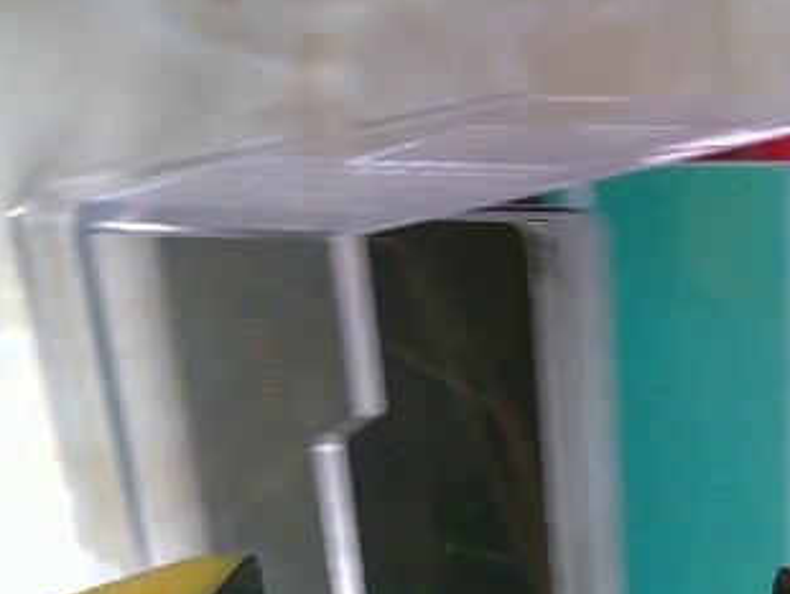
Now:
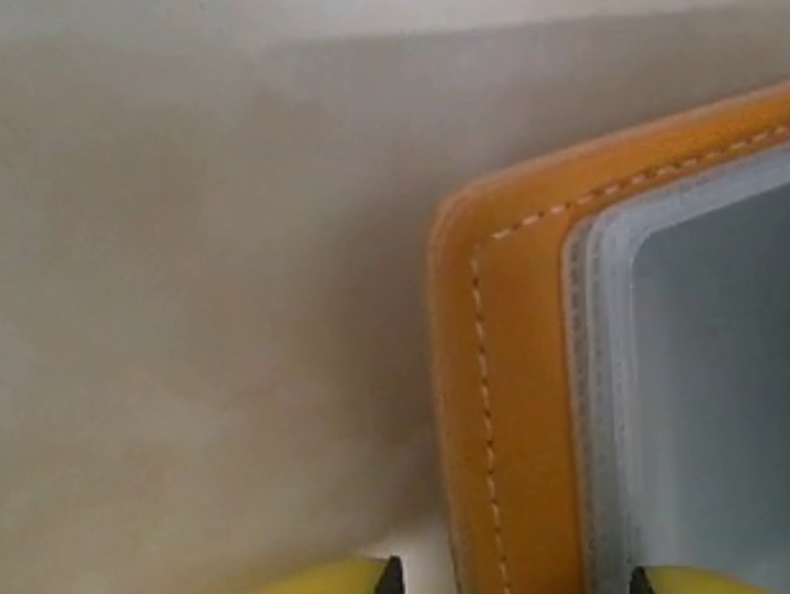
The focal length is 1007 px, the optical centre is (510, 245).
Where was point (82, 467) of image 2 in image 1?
out of view
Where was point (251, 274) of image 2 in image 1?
out of view
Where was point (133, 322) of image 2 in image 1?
out of view
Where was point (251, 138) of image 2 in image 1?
out of view
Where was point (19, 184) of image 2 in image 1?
out of view
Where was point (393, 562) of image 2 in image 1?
on the gripper
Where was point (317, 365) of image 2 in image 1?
out of view
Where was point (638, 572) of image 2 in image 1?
on the gripper
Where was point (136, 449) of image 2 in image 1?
out of view
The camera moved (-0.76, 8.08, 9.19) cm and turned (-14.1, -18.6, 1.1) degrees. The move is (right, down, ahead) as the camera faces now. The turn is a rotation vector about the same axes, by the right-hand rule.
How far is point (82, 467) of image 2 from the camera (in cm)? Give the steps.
Same point in image 1: out of view, so can't triangulate
Depth ≈ 8.3 cm
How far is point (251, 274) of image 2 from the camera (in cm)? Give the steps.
Same point in image 1: out of view, so can't triangulate
Depth ≈ 8.5 cm
